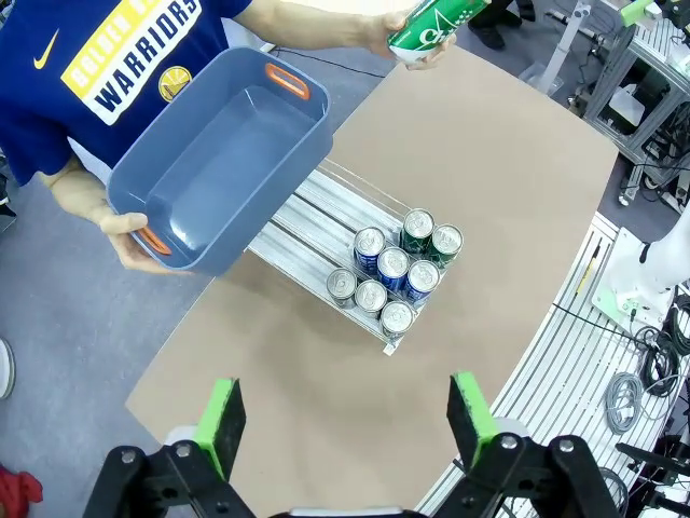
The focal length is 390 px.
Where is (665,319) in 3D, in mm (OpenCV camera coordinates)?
(861, 155, 785)

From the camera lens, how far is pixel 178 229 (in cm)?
55.3

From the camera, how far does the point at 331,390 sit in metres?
0.702

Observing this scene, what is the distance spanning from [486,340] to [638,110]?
1.791 metres

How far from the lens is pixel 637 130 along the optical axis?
1.469m

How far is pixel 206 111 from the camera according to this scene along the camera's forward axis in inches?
21.80

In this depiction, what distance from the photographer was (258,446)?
68.0cm

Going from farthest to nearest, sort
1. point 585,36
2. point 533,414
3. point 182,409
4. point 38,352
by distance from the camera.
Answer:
point 585,36 > point 38,352 > point 533,414 > point 182,409

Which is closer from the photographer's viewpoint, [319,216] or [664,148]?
[319,216]

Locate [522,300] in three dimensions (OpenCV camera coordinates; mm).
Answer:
(351, 76, 720)

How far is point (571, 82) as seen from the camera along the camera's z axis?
1.898m

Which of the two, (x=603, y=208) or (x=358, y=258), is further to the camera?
(x=603, y=208)

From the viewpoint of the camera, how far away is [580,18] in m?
1.150

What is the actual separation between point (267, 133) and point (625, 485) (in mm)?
1143

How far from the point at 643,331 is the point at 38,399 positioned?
8.729ft

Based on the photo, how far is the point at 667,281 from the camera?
25.27 inches

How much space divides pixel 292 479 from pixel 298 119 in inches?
25.31
